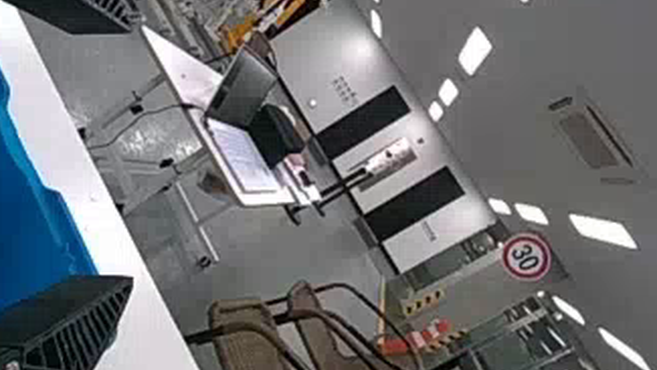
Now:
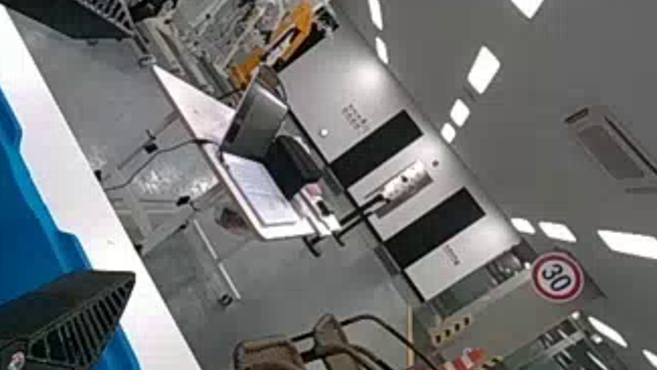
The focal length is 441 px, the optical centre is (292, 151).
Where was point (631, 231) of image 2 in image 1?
[600, 217]
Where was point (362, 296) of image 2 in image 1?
[338, 265]
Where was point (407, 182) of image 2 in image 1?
[391, 158]
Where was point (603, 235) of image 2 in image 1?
[574, 219]
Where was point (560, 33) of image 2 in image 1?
[553, 19]
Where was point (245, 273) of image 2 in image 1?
[225, 237]
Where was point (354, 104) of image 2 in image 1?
[345, 76]
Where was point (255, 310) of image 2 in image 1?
[232, 272]
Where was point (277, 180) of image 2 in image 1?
[261, 149]
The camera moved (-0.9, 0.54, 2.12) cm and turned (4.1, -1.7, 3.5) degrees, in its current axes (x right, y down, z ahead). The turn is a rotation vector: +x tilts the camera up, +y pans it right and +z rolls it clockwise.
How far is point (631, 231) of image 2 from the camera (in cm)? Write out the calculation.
Match in image 1: (600, 217)
Lens distortion: small
Without the rotation = (600, 217) rotated by (-4.1, 1.7, -3.5) degrees = (628, 231)
Parallax in x = 628 - 631 = -3 px, too small to triangulate
Depth by eye: about 443.9 cm
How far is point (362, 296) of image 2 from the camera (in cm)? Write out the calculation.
Match in image 1: (338, 265)
Lens distortion: small
Without the rotation = (338, 265) rotated by (-4.1, 1.7, -3.5) degrees = (360, 296)
Parallax in x = 360 - 362 = -2 px, too small to triangulate
Depth by eye: about 550.2 cm
